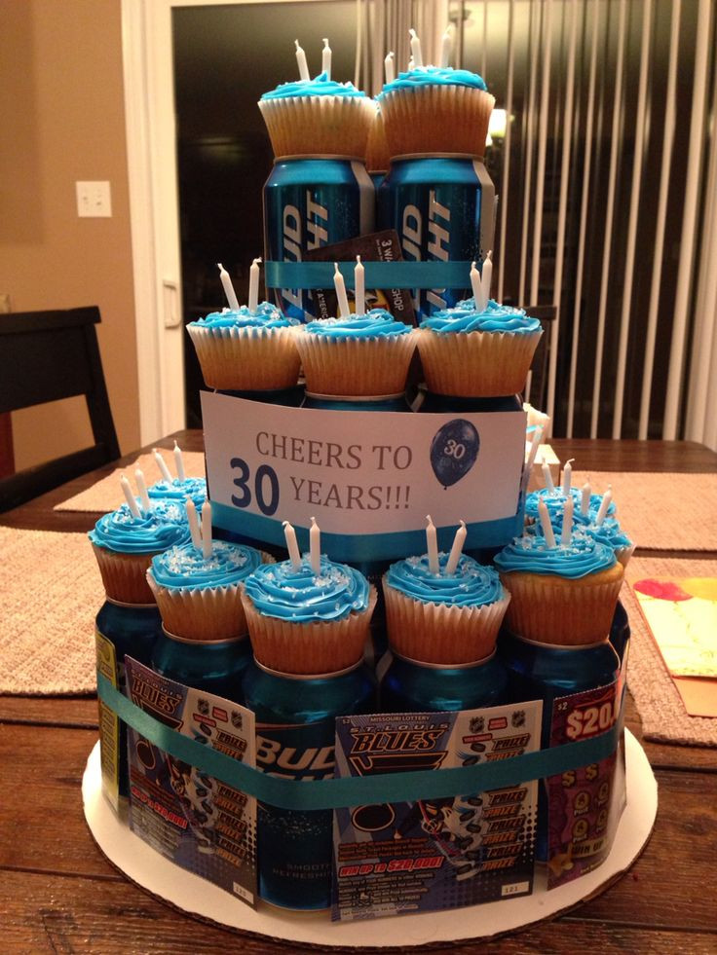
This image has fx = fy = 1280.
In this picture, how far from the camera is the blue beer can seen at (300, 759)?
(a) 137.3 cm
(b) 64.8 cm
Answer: b
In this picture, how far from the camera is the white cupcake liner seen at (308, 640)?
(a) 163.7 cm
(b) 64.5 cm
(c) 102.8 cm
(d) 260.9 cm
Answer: b
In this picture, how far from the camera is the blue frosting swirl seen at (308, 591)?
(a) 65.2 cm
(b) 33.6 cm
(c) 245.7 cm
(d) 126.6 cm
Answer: a
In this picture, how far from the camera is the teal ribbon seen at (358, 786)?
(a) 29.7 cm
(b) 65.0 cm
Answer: b
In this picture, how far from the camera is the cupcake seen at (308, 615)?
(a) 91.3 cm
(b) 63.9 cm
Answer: b
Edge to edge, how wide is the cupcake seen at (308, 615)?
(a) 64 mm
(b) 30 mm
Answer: a
